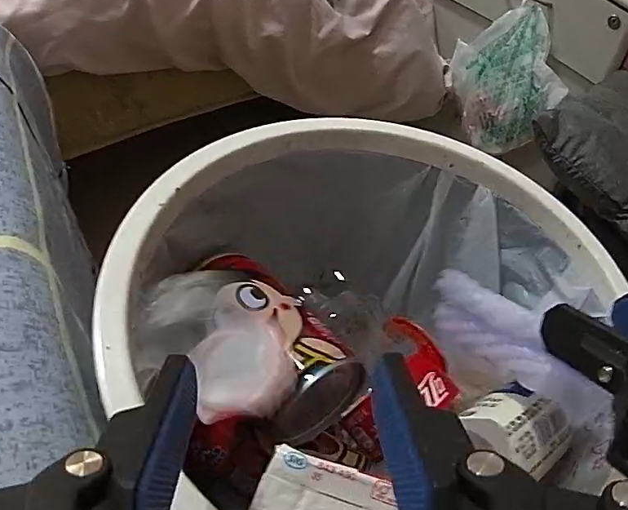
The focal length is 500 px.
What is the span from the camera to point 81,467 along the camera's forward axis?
0.071m

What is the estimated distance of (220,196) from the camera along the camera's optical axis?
0.231 meters

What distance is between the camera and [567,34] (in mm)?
671

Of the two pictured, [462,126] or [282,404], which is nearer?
[282,404]

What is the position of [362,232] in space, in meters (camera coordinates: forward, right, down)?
(0.284, 0.028, -0.012)

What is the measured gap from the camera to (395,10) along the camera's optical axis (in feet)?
2.439

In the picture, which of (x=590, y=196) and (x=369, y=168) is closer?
(x=369, y=168)

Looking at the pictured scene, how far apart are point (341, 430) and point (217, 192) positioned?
0.406 feet

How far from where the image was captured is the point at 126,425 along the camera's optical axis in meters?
0.086

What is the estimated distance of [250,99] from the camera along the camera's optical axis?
0.757 metres

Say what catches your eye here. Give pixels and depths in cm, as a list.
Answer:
- blurred pinkish crumpled wad (236, 362): 19.0 cm
- unmade bed (167, 2): 52.9 cm
- hanging plastic bag (501, 76): 73.6 cm
- white round trash bin (143, 247): 18.2 cm

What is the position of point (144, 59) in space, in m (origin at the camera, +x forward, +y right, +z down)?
(0.566, -0.209, -0.242)

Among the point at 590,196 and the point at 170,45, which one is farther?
the point at 170,45

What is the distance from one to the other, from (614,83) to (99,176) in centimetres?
75.4

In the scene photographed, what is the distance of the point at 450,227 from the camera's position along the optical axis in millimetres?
282

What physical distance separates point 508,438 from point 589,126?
38.6 cm

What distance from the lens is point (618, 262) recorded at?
42.6 centimetres

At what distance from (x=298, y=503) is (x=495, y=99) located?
75.9 cm
